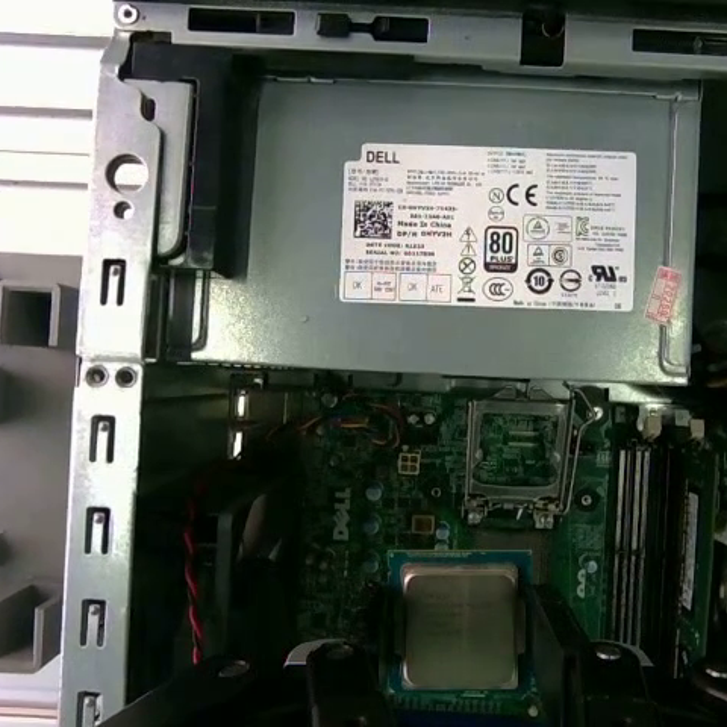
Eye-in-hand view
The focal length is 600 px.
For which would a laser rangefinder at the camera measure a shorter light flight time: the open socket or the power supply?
The power supply.
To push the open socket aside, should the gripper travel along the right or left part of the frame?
Right.
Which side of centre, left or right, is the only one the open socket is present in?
Right.
